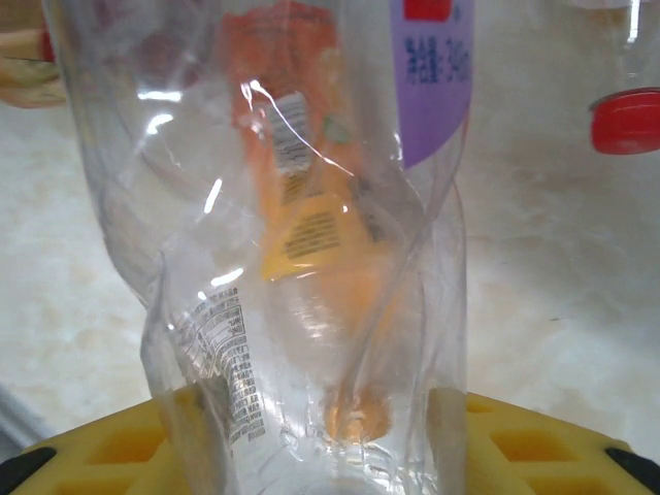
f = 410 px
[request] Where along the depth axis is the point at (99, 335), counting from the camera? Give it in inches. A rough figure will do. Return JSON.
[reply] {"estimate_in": 11}
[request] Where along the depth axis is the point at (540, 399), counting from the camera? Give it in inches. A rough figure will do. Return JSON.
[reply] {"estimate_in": 8}
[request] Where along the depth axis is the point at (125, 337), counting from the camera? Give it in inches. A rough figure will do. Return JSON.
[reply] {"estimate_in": 10}
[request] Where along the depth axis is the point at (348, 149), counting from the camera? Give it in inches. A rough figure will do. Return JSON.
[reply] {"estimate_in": 8}
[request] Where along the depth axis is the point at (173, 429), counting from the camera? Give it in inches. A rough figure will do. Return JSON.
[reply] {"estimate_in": 3}
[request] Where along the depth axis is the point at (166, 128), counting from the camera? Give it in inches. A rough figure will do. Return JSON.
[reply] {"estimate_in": 10}
